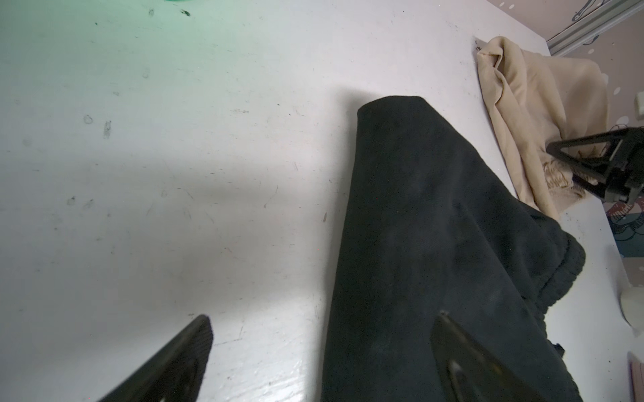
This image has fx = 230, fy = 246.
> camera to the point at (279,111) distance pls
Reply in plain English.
Estimated at 0.199 m.
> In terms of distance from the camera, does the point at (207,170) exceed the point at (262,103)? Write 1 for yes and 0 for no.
0
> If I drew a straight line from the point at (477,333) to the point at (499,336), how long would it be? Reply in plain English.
approx 0.017 m
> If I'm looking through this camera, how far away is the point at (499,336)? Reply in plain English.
Approximately 0.155 m.
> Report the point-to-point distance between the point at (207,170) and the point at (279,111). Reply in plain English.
Roughly 0.079 m.
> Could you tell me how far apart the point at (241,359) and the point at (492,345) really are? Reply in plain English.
Roughly 0.169 m in a straight line.
